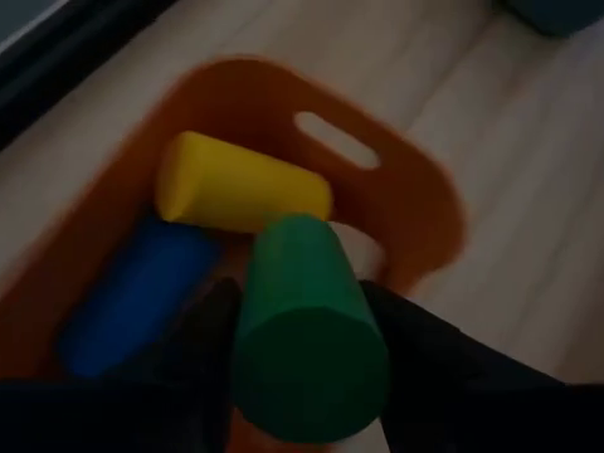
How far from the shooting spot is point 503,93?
21.6 cm

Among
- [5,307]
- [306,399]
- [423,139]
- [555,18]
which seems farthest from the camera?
[555,18]

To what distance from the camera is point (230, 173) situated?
0.402ft

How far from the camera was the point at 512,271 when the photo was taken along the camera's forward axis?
19.0cm

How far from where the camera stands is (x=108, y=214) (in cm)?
11.7

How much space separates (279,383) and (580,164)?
21.0 centimetres

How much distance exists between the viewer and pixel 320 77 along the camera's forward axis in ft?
0.650

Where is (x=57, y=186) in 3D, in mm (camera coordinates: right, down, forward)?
(-101, -16, 160)

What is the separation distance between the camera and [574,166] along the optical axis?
212 mm

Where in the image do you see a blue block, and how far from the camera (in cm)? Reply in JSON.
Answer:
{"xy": [131, 296], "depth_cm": 12.5}

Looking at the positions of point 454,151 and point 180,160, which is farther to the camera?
point 454,151

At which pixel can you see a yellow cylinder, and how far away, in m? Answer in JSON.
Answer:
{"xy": [238, 189], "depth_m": 0.125}

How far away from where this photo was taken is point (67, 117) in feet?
0.551

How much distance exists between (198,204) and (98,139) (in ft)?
0.263

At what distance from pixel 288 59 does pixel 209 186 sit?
0.106 m

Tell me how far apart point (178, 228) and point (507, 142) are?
0.166m

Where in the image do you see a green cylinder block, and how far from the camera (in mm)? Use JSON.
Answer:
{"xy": [307, 334], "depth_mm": 68}

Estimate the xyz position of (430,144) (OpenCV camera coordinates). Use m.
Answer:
(0.061, -0.039, 0.200)

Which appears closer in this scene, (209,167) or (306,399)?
(306,399)

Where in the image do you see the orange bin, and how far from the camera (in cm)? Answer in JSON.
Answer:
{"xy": [414, 201], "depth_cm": 14.0}

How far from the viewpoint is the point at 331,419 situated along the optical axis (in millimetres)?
72
